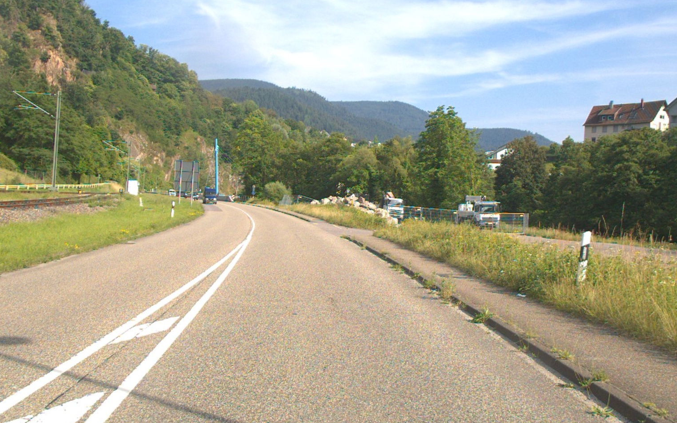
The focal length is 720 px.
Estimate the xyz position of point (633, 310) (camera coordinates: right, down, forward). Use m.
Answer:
(3.61, 1.15, 8.87)

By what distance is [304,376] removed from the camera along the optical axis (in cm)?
658

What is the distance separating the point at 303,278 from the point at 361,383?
347 inches

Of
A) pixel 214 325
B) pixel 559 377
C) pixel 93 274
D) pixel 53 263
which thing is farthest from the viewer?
pixel 53 263

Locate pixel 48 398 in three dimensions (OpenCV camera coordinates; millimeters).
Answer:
(-2307, 1418, 5726)

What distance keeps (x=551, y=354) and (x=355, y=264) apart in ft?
38.0

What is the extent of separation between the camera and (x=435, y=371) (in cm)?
688

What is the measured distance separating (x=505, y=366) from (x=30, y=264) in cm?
1217

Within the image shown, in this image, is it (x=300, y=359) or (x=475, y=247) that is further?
(x=475, y=247)

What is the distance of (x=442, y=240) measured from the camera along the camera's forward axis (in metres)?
21.0

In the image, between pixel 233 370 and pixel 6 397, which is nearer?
pixel 6 397

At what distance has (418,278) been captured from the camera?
15072mm

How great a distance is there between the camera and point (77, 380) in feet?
20.6

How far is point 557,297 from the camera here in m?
10.9

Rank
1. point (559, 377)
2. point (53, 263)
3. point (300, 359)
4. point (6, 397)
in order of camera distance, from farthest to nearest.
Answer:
point (53, 263)
point (300, 359)
point (559, 377)
point (6, 397)

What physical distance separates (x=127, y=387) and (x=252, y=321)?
3650 mm

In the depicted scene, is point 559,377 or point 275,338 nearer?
point 559,377

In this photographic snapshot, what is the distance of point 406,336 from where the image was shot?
8707 mm

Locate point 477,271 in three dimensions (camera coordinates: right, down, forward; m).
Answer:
(3.01, 1.24, 15.66)

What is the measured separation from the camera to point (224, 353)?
7540 millimetres

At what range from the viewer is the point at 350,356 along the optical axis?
7.46 meters

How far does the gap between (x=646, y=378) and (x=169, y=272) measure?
11435 mm

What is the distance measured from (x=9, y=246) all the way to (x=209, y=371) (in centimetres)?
1475
